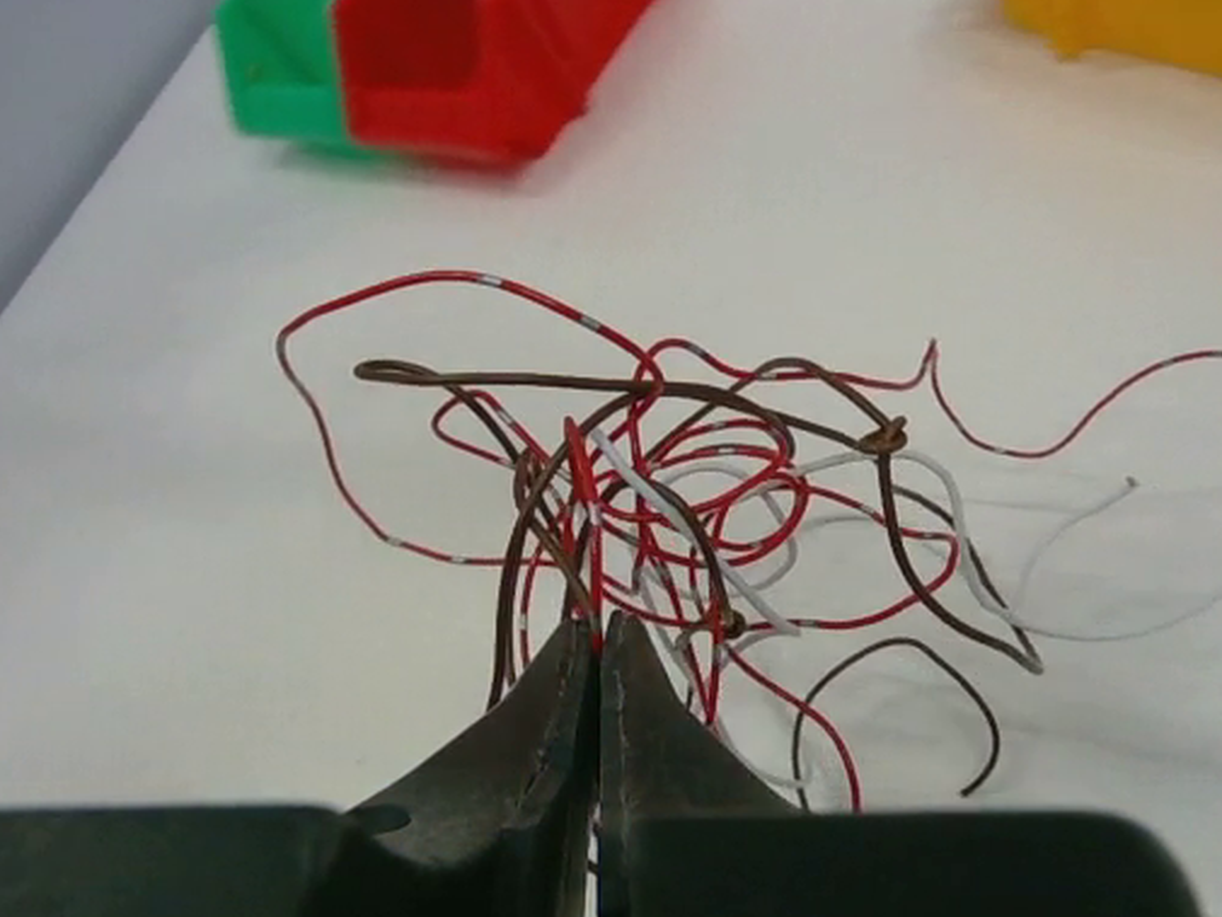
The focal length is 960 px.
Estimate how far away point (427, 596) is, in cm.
36.0
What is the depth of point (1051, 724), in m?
0.243
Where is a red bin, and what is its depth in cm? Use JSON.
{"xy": [499, 42], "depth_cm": 41.5}
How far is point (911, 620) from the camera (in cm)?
27.2
